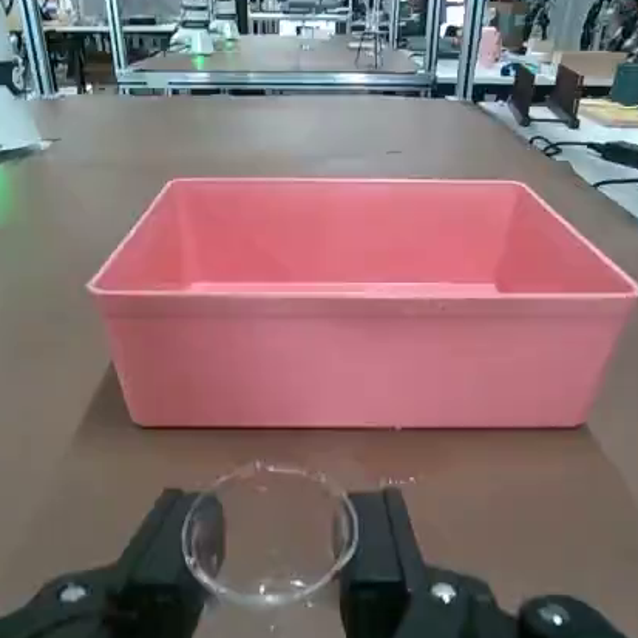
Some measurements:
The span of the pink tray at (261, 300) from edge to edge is 303 millimeters.
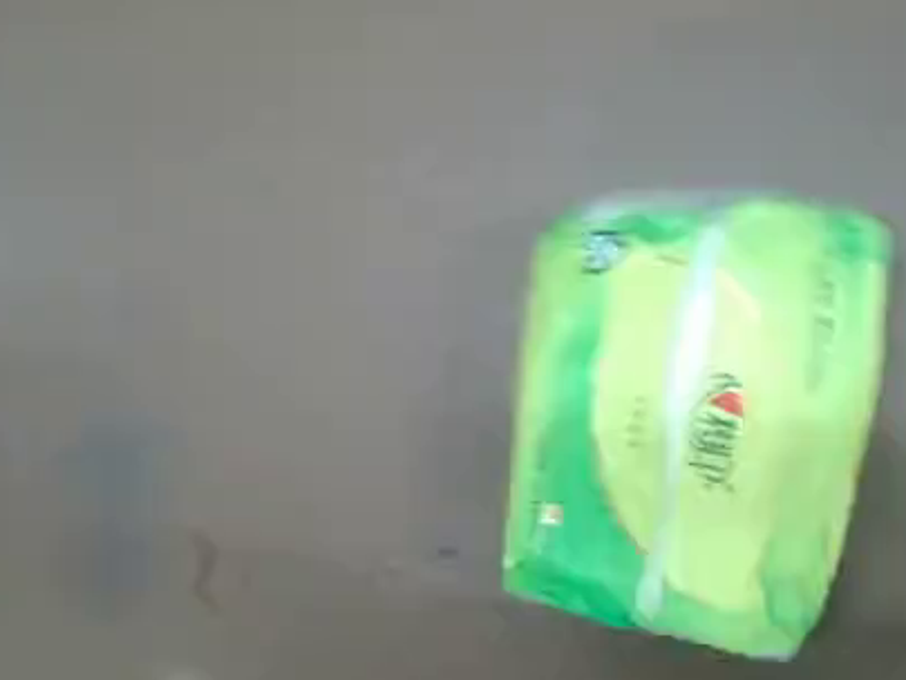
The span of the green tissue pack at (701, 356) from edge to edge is 106 millimeters.
